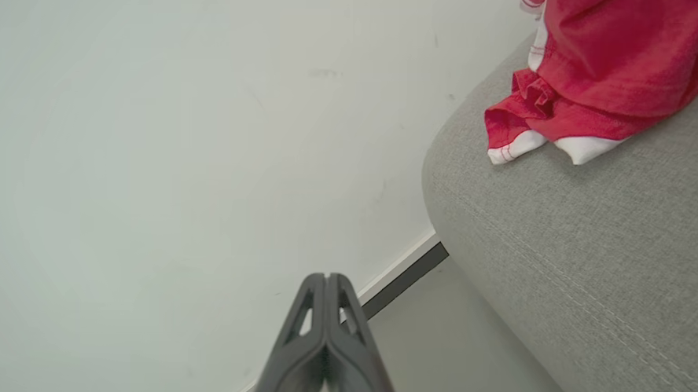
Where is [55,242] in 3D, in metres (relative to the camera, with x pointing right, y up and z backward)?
(-0.515, -0.077, -0.632)

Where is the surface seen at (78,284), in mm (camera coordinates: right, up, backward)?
(-506, -161, -664)

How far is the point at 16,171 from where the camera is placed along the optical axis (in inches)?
23.03

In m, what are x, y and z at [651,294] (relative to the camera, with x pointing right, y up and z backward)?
(0.147, -0.048, -0.184)

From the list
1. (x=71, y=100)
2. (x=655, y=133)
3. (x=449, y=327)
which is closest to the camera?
(x=655, y=133)

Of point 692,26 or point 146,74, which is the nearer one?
point 692,26

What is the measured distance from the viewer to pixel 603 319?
20.3 centimetres

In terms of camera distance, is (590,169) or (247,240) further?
(247,240)

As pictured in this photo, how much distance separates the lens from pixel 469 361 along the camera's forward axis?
1.949 feet

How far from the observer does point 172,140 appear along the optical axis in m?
0.619

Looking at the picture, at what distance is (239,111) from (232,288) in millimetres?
335

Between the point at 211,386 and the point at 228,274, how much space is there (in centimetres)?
30.7

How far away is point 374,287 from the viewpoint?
783mm

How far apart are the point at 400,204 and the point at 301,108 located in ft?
0.829

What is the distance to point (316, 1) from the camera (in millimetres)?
595

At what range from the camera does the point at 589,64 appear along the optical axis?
0.237 m

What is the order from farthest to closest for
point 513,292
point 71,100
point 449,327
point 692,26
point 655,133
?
point 449,327, point 71,100, point 513,292, point 655,133, point 692,26

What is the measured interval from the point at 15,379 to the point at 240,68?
2.598 feet

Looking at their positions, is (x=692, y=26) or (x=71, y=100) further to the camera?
(x=71, y=100)

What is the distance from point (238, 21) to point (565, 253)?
53.4 centimetres

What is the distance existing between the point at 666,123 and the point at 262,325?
730 mm

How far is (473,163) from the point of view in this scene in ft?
1.166

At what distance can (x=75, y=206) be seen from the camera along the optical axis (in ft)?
2.036
